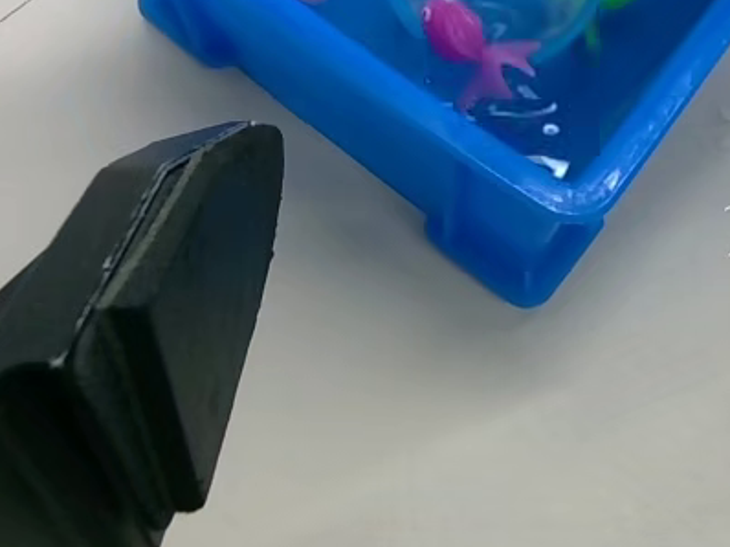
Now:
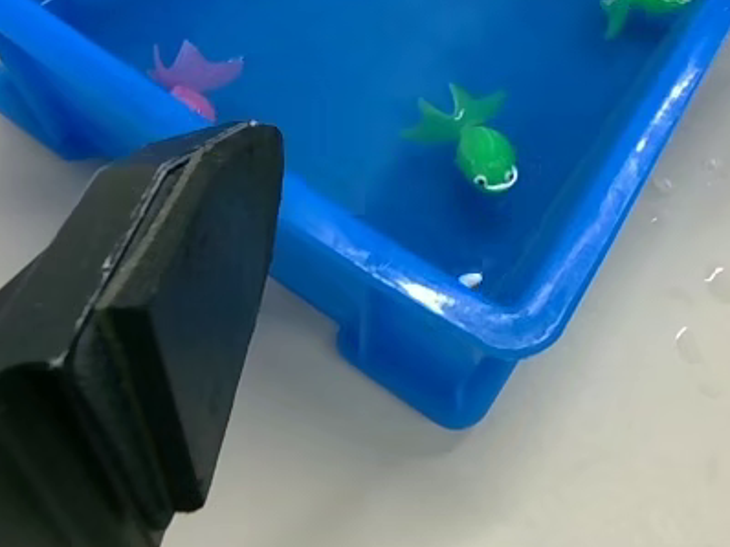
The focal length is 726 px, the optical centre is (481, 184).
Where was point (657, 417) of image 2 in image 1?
[705, 318]
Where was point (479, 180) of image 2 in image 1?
moved
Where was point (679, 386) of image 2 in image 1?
[728, 293]
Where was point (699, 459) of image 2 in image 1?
out of view
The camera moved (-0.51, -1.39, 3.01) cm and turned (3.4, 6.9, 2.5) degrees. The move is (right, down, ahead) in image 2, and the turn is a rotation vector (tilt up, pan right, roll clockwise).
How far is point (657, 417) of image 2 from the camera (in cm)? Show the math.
Same point in image 1: (705, 318)
Lens distortion: small
With the camera's turn undone = (705, 318) rotated by (-3.4, -6.9, -2.5) degrees = (621, 351)
Parallax in y = 351 - 417 = -66 px
Pixels from centre = 351 - 184 = 167 px
Depth = (focal length * move down - pixels from centre * move ahead) / parallax = (726 * (-1.39) - 167 * 3.01) / (-66) = (-1009.14 - 502.67) / (-66) = -1511.81 / (-66) = 22.9 cm
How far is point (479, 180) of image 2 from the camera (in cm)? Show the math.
Same point in image 1: it moved, so can't triangulate
Estimated depth: about 22.3 cm
